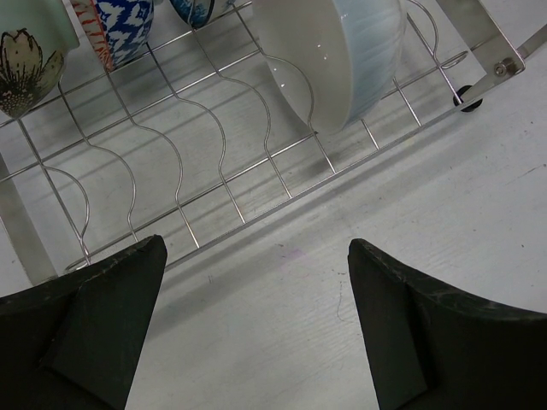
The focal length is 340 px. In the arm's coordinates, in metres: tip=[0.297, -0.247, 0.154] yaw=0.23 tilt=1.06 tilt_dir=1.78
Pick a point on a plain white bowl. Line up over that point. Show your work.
Plain white bowl: pixel (344, 43)
Going straight down, the gripper lands at: (257, 256)
Offset right in the picture ≈ 0.044 m
Offset up in the picture ≈ 0.101 m
Picture right, in the arm's axes = (cos(yaw), sin(yaw)) = (cos(0.23), sin(0.23)) = (0.974, 0.228)
Picture up, in the arm's axes = (-sin(yaw), cos(yaw)) = (-0.228, 0.974)
Move = offset right × picture right + offset up × picture up = 0.044 × (0.974, 0.228) + 0.101 × (-0.228, 0.974) = (0.020, 0.108) m
Target = tip + move = (0.297, -0.247) + (0.020, 0.108) = (0.317, -0.139) m
Length of the move = √(0.020² + 0.108²) = 0.110 m
Lined up before the move (within 0.02 m)? 0.110 ≥ 0.02, so no
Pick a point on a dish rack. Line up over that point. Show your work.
Dish rack: pixel (181, 145)
Going straight down, the gripper lands at: (257, 256)
Offset right in the picture ≈ -0.068 m
Offset up in the picture ≈ 0.098 m
Picture right, in the arm's axes = (cos(yaw), sin(yaw)) = (cos(0.23), sin(0.23)) = (0.974, 0.228)
Picture up, in the arm's axes = (-sin(yaw), cos(yaw)) = (-0.228, 0.974)
Move = offset right × picture right + offset up × picture up = -0.068 × (0.974, 0.228) + 0.098 × (-0.228, 0.974) = (-0.089, 0.080) m
Target = tip + move = (0.297, -0.247) + (-0.089, 0.080) = (0.208, -0.167) m
Length of the move = √((-0.089)² + 0.080²) = 0.120 m
Lined up before the move (within 0.02 m)? 0.120 ≥ 0.02, so no
